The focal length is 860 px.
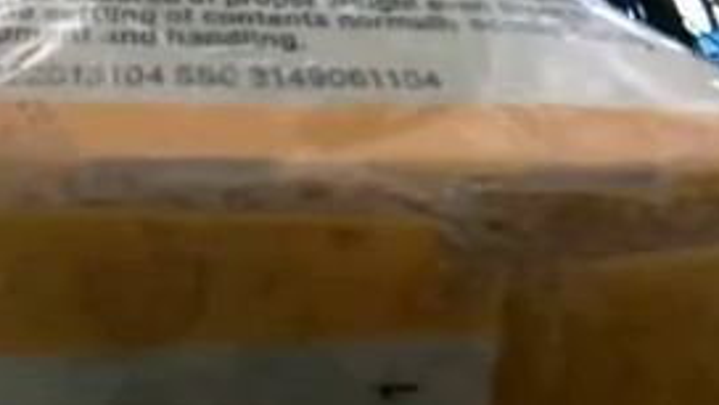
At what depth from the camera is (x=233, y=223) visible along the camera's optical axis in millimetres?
51

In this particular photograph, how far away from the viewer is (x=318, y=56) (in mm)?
60

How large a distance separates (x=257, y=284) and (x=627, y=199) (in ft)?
0.08

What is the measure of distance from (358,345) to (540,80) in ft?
0.07

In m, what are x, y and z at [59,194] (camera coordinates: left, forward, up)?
(0.018, 0.048, 0.000)

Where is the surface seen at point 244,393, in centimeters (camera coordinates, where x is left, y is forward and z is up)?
(0.7, 5.4, -1.2)

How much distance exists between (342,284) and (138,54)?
0.02 metres

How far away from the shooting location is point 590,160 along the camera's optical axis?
0.06 meters

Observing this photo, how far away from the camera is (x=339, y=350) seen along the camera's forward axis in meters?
0.06

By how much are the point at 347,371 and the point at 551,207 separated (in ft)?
0.05

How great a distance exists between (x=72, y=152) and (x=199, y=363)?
0.01 m

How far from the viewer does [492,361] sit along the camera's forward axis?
0.185ft

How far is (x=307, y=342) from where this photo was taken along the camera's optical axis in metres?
0.05

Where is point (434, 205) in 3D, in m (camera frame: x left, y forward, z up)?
(-0.004, 0.054, 0.000)

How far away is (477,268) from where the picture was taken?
0.06 m

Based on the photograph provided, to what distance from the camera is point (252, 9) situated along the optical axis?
0.06 m

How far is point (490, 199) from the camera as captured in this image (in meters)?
0.05
